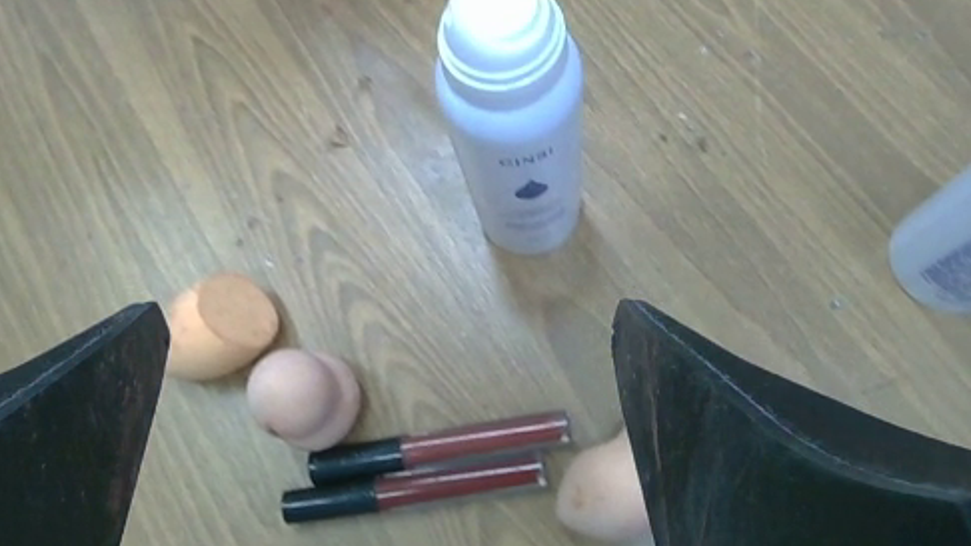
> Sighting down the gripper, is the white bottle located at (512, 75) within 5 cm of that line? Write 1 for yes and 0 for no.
1
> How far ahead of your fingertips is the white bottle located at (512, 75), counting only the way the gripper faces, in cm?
7.5 cm.
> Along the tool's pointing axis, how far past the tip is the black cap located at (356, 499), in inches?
1.2 in.
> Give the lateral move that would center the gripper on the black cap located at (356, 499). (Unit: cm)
1.7 cm left.
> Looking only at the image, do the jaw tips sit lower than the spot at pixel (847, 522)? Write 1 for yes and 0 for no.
0.
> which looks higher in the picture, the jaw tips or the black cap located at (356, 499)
The jaw tips.
